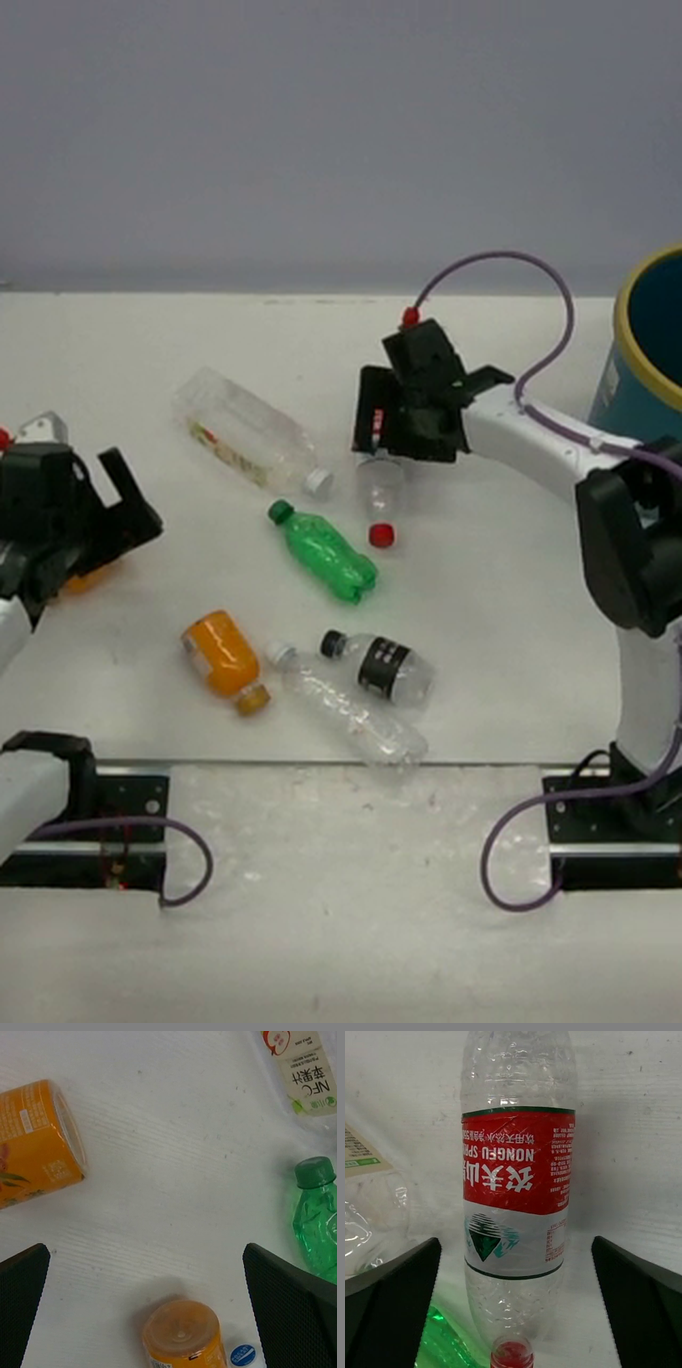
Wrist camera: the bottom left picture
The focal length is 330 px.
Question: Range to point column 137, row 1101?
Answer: 25.5 centimetres

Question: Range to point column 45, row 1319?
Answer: 25.2 centimetres

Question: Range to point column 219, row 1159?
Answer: 28.8 centimetres

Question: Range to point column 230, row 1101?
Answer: 28.4 centimetres

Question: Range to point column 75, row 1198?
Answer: 24.8 centimetres

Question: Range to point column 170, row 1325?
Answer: 26.1 centimetres

